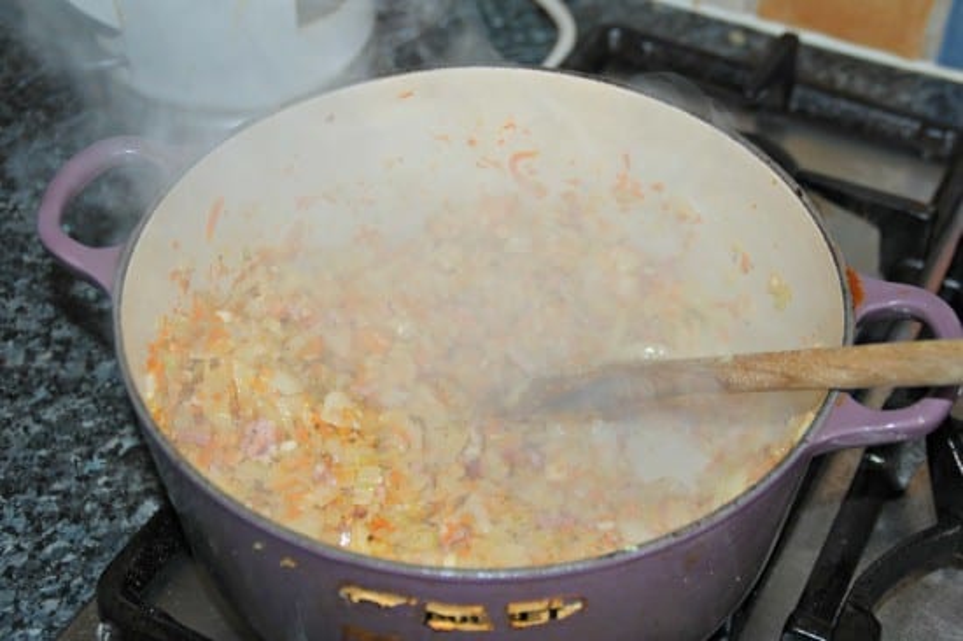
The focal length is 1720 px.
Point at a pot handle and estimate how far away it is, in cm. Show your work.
Location: (74, 184)
Opposite edges: (63, 263), (123, 137)
Size in pixels = √((123 − 63)² + (263 − 137)²) = 140 px
Actual size ≈ 5.6 cm
Distance from the camera = focal length × actual size ÷ size in pixels = 1720 × 5.6 ÷ 140 = 68.8 cm
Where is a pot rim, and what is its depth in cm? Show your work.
Location: (501, 571)
Opposite edges: (133, 403), (848, 340)
Size in pixels = √((848 − 133)² + (403 − 340)²) = 718 px
Actual size ≈ 24.5 cm
Distance from the camera = focal length × actual size ÷ size in pixels = 1720 × 24.5 ÷ 718 = 58.7 cm
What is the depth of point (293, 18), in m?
0.850
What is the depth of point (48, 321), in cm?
84.2
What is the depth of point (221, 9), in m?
0.822
